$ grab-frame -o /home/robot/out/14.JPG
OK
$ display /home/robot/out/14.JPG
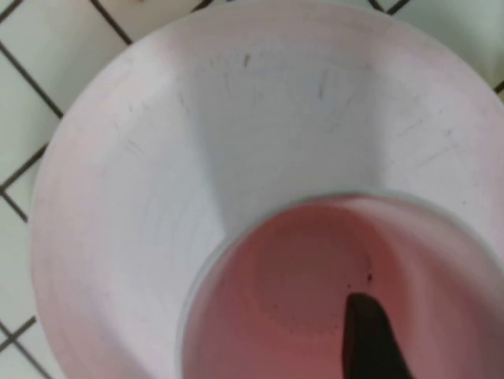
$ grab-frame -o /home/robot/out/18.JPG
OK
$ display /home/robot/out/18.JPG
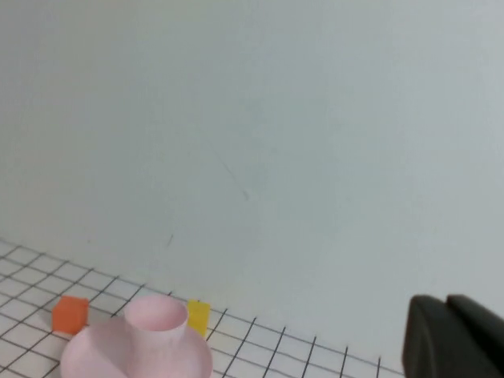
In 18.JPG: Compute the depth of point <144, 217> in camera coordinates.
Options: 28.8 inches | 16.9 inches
28.8 inches
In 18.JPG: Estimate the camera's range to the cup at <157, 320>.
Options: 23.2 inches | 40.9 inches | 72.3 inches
23.2 inches
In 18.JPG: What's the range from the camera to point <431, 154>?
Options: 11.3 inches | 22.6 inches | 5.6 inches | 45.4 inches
22.6 inches
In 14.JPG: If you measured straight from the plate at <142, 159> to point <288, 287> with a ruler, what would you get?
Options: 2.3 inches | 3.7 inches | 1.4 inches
3.7 inches
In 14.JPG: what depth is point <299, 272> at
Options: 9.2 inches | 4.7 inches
9.2 inches
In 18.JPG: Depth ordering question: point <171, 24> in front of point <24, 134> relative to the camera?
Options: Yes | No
Yes
